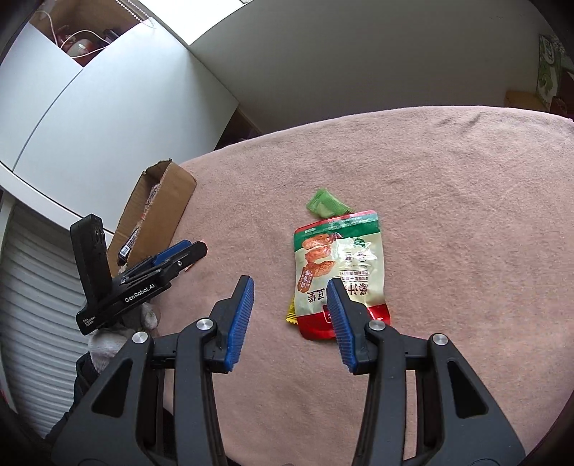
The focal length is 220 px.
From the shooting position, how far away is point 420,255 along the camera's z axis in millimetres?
142

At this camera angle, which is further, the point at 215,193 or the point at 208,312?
the point at 215,193

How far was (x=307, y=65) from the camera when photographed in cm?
54.7

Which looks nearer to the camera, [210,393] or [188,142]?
[210,393]

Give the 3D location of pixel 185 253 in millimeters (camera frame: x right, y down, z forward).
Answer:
(-112, 30, 222)

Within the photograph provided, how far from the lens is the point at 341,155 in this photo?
21.7 centimetres

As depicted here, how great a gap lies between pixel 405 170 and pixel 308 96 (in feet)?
2.070

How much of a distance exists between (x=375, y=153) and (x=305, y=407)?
0.237 m

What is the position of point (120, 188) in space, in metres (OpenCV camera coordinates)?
(-0.414, -0.094, 0.427)

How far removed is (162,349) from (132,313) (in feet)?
0.586

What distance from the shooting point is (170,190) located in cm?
31.1

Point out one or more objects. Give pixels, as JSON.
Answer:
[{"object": "red appliance", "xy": [77, 48]}, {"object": "white cabinet", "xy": [107, 118]}]

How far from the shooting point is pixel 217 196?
0.301 metres

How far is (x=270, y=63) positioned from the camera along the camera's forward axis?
564 mm

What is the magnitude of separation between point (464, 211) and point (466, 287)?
5.9 cm

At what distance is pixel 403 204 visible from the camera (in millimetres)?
164

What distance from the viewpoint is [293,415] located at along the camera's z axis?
0.428ft

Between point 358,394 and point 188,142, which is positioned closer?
point 358,394
